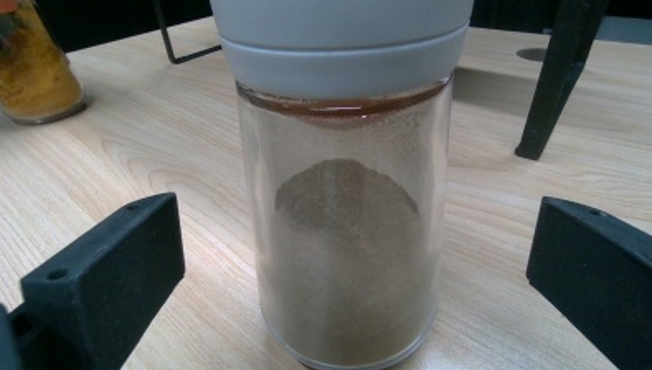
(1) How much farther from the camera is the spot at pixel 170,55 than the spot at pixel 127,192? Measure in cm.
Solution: 17.9
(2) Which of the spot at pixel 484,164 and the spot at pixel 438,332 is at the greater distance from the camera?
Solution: spot at pixel 484,164
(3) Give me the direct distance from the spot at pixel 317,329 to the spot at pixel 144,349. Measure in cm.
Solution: 6.9
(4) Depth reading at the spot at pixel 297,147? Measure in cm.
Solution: 7.8
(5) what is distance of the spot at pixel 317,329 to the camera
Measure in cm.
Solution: 10.7
